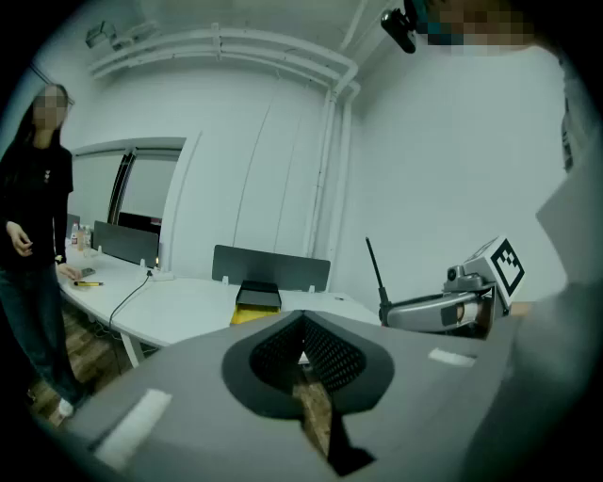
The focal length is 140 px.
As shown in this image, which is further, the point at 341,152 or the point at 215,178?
the point at 341,152

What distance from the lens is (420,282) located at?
1.966ft

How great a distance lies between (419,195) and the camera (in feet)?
2.22

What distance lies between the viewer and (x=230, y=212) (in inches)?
37.61

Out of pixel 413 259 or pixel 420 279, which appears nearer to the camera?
pixel 420 279

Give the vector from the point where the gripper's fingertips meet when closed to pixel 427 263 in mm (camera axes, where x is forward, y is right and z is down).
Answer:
(480, 641, 66)

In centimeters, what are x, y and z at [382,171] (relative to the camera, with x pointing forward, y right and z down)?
(96.7, 63.9, -53.9)

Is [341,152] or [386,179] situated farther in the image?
[341,152]

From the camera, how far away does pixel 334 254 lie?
1107 millimetres

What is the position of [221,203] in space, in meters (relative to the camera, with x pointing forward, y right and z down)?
(0.934, -0.577, -0.264)

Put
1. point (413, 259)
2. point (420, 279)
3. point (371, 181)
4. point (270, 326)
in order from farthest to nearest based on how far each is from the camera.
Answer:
point (371, 181) → point (413, 259) → point (420, 279) → point (270, 326)

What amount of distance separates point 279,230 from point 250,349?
1.03 meters

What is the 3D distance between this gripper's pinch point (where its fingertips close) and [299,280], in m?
0.91

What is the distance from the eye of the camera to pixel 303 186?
1114mm

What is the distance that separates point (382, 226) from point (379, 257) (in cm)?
21.9

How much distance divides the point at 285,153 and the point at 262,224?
61.8 cm

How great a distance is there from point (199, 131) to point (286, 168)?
2.630 ft

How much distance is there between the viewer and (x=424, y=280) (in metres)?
0.58

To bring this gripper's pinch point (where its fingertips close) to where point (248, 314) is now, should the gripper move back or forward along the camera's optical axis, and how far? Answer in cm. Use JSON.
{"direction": "forward", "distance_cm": 45.7}

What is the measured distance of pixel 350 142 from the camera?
119.6 cm

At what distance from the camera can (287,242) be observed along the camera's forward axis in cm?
108.8

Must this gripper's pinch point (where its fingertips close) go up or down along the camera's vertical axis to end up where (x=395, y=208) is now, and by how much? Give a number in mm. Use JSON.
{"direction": "up", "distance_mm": 265}

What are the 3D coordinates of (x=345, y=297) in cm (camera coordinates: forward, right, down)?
(103.1, 33.7, 44.2)

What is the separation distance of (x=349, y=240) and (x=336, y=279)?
0.34m

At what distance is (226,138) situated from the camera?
2.997ft

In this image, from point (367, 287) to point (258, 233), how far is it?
884 millimetres

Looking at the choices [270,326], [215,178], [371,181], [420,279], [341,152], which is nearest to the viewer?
[270,326]
